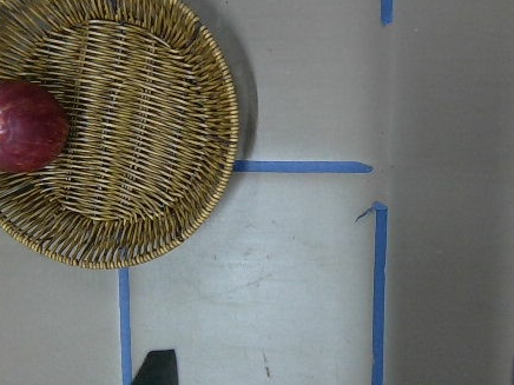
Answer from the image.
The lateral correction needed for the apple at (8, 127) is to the left.
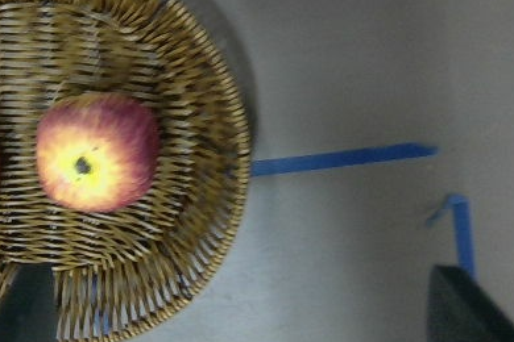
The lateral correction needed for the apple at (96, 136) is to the left.
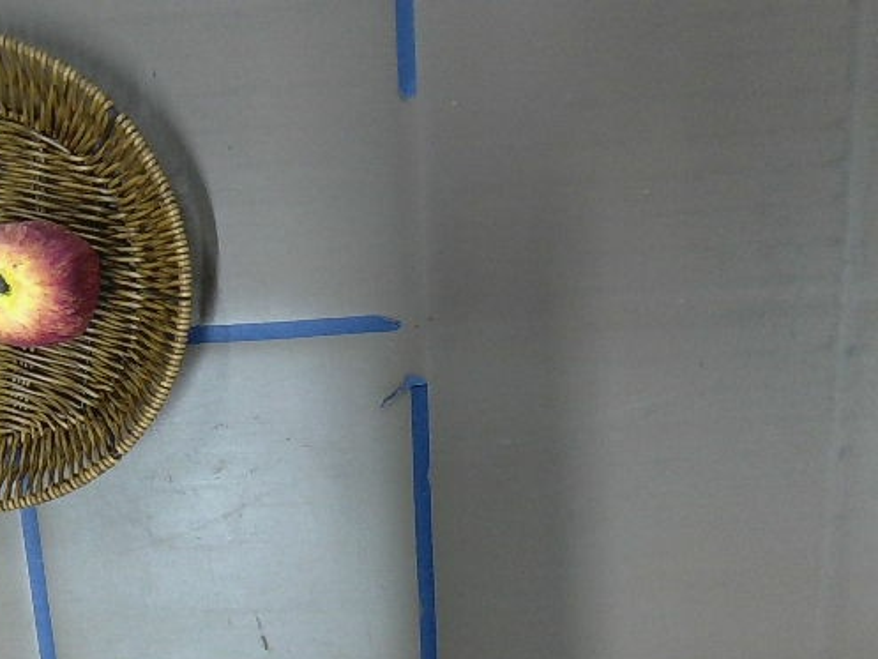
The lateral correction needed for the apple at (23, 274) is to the left.
